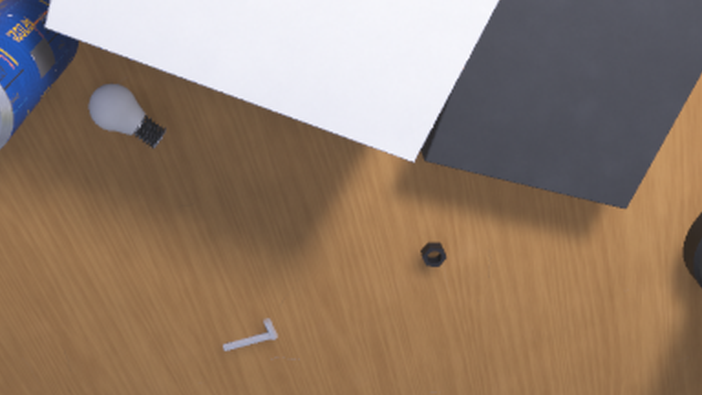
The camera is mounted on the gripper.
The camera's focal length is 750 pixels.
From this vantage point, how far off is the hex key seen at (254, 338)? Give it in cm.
The hex key seen at (254, 338) sits about 58.6 centimeters away.
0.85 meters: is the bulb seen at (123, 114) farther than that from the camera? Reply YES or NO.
NO
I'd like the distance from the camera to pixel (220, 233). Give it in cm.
About 54.2 centimeters from the camera.
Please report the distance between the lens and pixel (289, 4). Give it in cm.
The depth is 37.1 centimeters.
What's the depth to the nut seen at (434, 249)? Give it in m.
Approximately 0.550 meters.
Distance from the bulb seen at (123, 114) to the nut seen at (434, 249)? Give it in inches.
My estimate is 9.4 inches.
